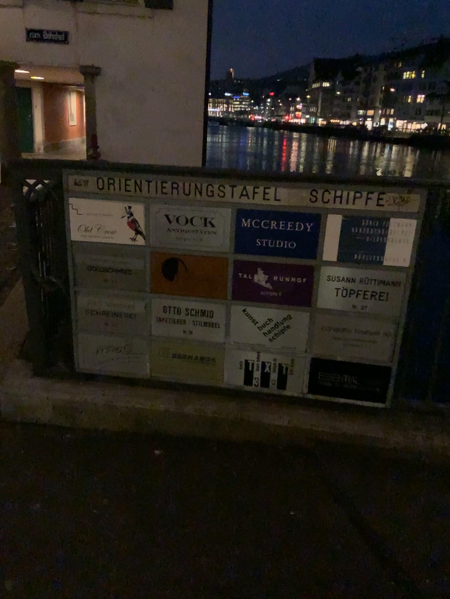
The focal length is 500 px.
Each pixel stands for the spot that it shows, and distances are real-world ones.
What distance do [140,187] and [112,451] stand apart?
1.11 m

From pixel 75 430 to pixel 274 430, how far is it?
35.3 inches

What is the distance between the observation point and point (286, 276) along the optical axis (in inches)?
78.7

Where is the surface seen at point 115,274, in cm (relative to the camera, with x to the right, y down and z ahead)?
(-47, -8, 213)

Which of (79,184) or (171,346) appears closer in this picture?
(79,184)

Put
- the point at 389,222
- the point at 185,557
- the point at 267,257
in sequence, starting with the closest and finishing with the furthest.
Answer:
the point at 185,557 < the point at 389,222 < the point at 267,257

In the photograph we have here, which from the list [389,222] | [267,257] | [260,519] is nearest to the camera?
[260,519]

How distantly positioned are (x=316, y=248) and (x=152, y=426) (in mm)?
1069

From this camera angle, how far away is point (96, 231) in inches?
81.5

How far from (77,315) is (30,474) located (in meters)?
0.68

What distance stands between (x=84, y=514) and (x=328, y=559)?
850mm

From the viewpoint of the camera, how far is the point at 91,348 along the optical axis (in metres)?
2.27

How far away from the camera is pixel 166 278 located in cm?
209

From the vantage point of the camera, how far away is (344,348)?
2.07m

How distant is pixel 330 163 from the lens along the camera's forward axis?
6.13 feet

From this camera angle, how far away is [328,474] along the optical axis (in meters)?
1.95

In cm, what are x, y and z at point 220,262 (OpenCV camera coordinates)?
(-2, -13, 203)

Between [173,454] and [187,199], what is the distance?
1059 mm

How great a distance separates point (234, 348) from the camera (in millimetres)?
2145

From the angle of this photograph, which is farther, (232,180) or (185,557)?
(232,180)

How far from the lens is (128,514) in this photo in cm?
176

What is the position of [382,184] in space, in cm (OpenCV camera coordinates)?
(58, -40, 184)

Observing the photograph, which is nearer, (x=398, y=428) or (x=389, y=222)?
(x=389, y=222)
